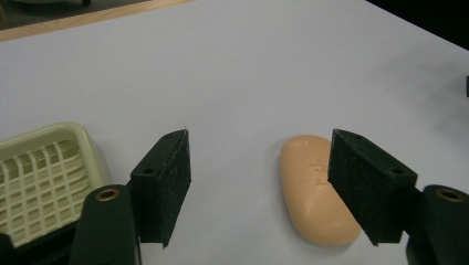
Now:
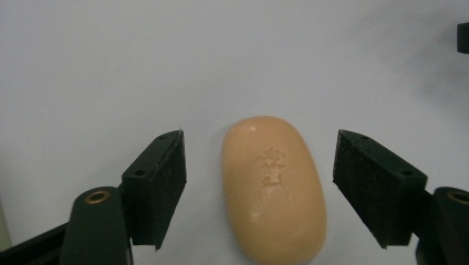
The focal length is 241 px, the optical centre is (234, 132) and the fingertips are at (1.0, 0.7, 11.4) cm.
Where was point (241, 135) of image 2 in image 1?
[296, 147]
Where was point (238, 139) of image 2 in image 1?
[294, 150]
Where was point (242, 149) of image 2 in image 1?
[298, 157]
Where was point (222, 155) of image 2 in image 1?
[280, 161]
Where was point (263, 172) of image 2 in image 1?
[315, 174]
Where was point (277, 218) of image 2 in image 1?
[327, 207]
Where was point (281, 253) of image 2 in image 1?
[330, 234]
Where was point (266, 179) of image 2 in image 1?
[317, 180]
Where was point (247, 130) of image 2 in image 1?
[300, 144]
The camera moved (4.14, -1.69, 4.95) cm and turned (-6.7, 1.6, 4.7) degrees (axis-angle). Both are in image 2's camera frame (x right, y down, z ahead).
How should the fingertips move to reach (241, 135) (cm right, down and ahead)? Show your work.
Same point in image 1: (296, 147)
Lens distortion: small
Corrected for the turn = (296, 147) rotated by (6.7, -1.6, -4.7) degrees = (289, 114)
Disparity in x = 289 − 241 = 48 px
Pixels from centre = 289 − 234 = 55 px
Depth = (focal length × move right − pixels from centre × move ahead) / disparity = (241 × 4.14 − 55 × 4.95) / 48 = (997.74 − 272.25) / 48 = 725.49 / 48 = 15.1 cm
Right of the camera = (x − centre x) × depth / focal length = (241 − 234) × 15.1 / 241 = 0.4 cm
Down from the camera = (y − centre y) × depth / focal length = (135 − 132) × 15.1 / 241 = 0.2 cm
From the fingertips = (right, down, depth) − fingertips = (0.4, 0.2, 15.1) − (1.0, 0.7, 11.4) = (-0.6, -0.5, 3.7) cm
Between the fingers? no
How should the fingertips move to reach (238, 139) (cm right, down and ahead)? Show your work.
Same point in image 1: (294, 150)
Lens distortion: small
Corrected for the turn = (294, 150) rotated by (6.7, -1.6, -4.7) degrees = (287, 117)
Disparity in x = 287 − 238 = 49 px
Pixels from centre = 287 − 234 = 53 px
Depth = (focal length × move right − pixels from centre × move ahead) / disparity = (241 × 4.14 − 53 × 4.95) / 49 = (997.74 − 262.35) / 49 = 735.39 / 49 = 15.0 cm
Right of the camera = (x − centre x) × depth / focal length = (238 − 234) × 15.0 / 241 = 0.2 cm
Down from the camera = (y − centre y) × depth / focal length = (139 − 132) × 15.0 / 241 = 0.4 cm
From the fingertips = (right, down, depth) − fingertips = (0.2, 0.4, 15.0) − (1.0, 0.7, 11.4) = (-0.8, -0.3, 3.6) cm
Between the fingers? no
